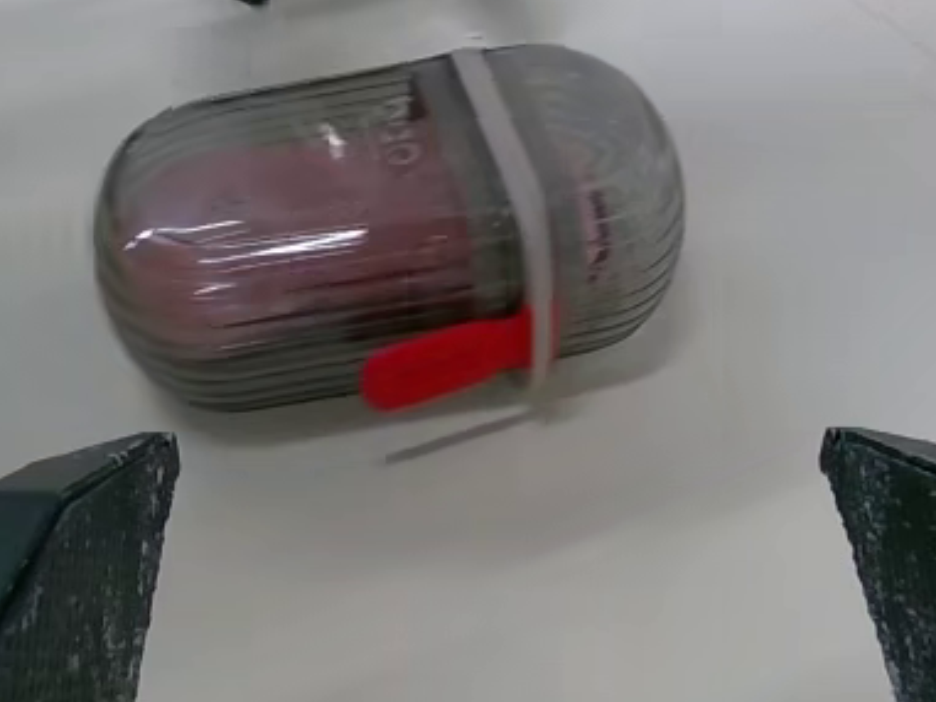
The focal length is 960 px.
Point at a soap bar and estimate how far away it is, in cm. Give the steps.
Location: (296, 231)
Endpoints: (100, 277), (678, 176)
Apparent size = sqrt((678 - 100)**2 + (277 - 176)**2) = 587 px
Real size ~ 11.1 cm
Distance from the camera = focal length * real size / apparent size = 960 * 11.1 / 587 = 18.2 cm
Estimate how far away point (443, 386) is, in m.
0.181
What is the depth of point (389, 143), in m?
0.183
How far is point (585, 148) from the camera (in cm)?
17.9
